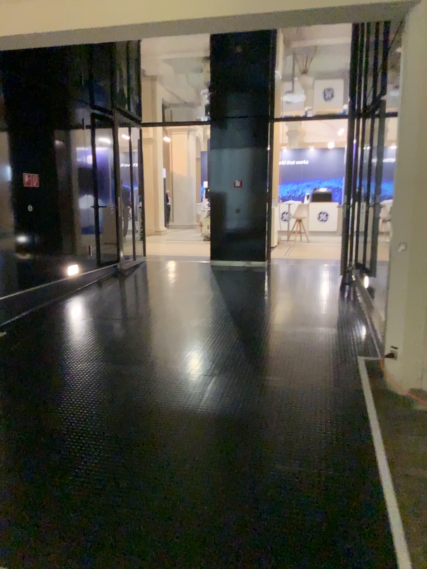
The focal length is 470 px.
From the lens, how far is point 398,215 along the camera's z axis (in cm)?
383

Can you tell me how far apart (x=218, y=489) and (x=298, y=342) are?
234cm

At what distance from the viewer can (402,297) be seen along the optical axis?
381cm

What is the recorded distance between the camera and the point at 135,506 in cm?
234

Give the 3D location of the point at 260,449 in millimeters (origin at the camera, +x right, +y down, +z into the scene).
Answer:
(283, 1016, 2785)

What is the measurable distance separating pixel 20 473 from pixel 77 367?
4.99 ft

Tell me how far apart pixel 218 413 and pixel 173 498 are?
91 cm

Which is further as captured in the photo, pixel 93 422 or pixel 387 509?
pixel 93 422

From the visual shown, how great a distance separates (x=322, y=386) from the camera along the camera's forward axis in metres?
3.63

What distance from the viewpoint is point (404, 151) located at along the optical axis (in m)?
3.71

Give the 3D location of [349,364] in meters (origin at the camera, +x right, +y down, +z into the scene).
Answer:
(1.17, 0.74, 4.02)

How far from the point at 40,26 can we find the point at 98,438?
3.49 m

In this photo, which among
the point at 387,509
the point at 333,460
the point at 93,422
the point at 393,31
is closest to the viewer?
the point at 387,509

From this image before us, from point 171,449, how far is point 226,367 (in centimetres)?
130

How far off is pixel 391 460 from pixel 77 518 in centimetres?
184

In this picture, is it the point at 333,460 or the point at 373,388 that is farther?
the point at 373,388

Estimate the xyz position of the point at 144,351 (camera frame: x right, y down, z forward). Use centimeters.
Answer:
(-64, 69, 440)

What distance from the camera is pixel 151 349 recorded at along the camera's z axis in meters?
4.44

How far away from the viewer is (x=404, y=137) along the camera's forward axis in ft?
12.1

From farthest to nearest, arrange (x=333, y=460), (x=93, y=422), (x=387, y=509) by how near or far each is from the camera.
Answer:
(x=93, y=422) → (x=333, y=460) → (x=387, y=509)

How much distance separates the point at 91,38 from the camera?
4086 mm

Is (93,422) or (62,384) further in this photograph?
(62,384)

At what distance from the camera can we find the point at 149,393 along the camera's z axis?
3.56m
